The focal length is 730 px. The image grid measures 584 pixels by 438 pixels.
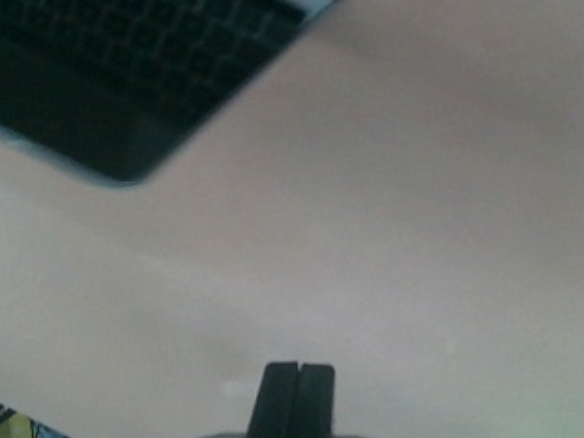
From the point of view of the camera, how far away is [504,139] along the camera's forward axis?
37.9cm

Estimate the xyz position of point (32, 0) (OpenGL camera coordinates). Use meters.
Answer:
(-0.100, 0.084, -0.280)

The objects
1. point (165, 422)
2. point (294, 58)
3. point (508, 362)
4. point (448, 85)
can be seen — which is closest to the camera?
point (448, 85)

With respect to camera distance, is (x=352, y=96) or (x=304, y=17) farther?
(x=352, y=96)

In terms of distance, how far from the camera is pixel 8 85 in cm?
23.5

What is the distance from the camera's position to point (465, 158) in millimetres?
395

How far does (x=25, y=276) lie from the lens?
0.62 metres

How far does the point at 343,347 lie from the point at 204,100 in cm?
31.7

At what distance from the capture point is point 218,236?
507 millimetres

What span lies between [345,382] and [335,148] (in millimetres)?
208

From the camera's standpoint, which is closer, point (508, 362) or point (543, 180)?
point (543, 180)

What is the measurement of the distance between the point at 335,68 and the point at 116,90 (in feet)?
0.56

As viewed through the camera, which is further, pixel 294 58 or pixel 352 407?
pixel 352 407

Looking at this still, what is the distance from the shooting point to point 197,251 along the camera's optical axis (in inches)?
20.57

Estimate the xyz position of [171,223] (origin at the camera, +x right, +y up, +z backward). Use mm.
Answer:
(-83, -2, -516)

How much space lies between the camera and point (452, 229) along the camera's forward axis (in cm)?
42.9

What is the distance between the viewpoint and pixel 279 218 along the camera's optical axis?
47.5cm

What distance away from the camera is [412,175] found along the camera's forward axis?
0.41 meters

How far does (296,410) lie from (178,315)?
446 millimetres

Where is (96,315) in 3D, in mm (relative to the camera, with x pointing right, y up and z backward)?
(-158, -77, -616)

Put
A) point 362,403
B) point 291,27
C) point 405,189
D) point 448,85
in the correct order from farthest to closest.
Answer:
point 362,403
point 405,189
point 448,85
point 291,27

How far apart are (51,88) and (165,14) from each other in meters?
0.08

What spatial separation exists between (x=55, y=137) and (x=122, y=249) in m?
0.34
